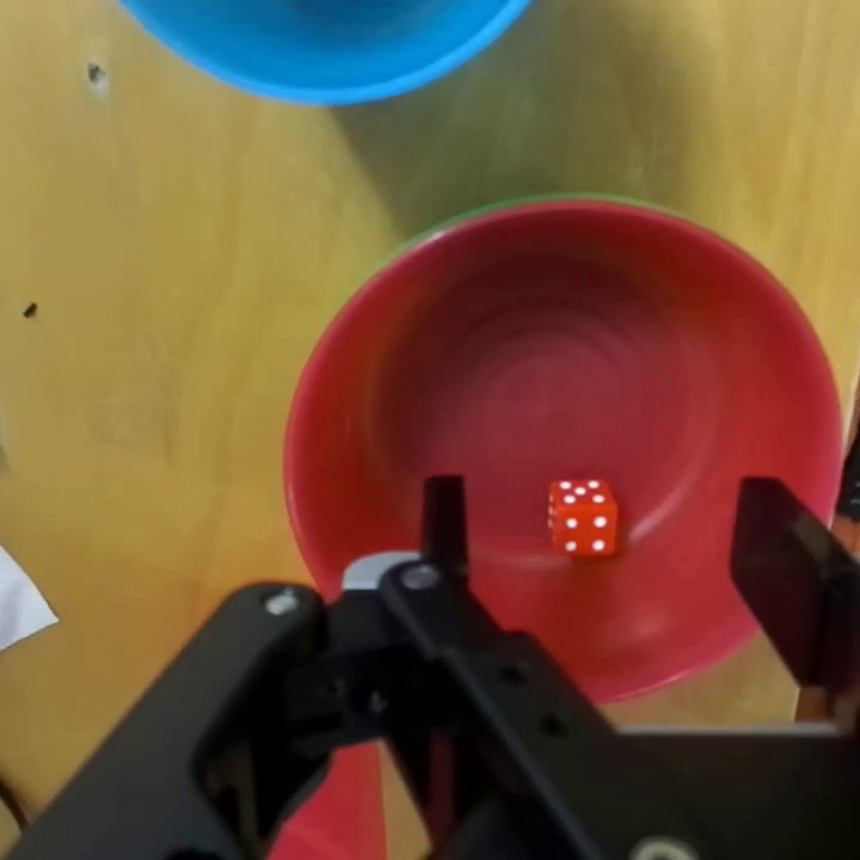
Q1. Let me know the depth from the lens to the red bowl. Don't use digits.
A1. twenty-two centimetres

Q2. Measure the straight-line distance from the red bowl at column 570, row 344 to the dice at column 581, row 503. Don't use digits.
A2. four centimetres

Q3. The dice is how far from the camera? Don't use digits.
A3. twenty-two centimetres

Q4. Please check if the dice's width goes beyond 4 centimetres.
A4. no

